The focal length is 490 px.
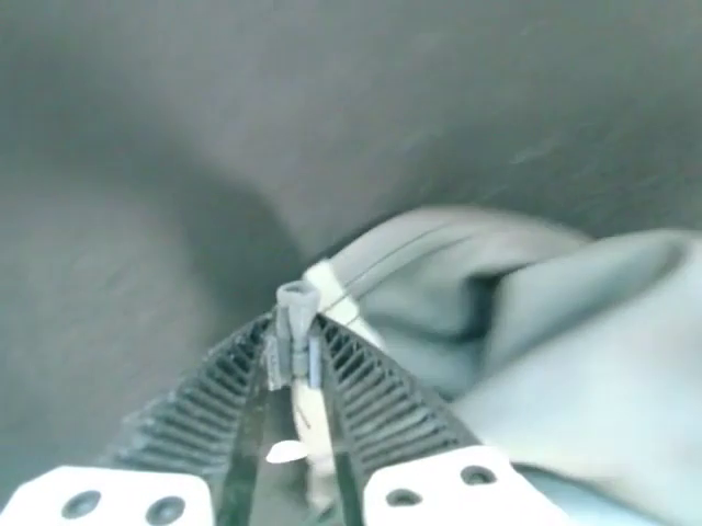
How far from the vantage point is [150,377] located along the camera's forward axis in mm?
189

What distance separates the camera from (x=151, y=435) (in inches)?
3.40

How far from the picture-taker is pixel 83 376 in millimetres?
190

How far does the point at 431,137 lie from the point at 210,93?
82 millimetres

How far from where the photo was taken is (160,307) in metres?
0.19

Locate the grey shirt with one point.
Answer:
[527, 330]

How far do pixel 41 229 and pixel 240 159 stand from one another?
79 millimetres

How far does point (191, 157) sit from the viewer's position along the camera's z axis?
182 millimetres

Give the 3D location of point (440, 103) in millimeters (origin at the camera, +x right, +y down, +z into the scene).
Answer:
(33, -58, 181)

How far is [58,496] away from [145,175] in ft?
0.44

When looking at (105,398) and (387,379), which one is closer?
(387,379)

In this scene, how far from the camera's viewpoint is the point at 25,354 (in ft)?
0.62

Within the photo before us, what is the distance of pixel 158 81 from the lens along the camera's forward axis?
181mm

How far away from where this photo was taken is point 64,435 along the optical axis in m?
0.19

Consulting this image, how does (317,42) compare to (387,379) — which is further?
(317,42)

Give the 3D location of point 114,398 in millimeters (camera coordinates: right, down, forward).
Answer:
(-90, 52, 190)

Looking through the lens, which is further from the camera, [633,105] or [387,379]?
[633,105]

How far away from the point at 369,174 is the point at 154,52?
0.293 feet
